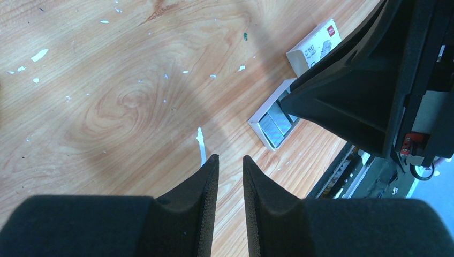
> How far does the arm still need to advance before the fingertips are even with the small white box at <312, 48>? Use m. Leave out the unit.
0.100
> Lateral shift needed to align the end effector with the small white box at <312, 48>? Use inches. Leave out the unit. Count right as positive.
2.7
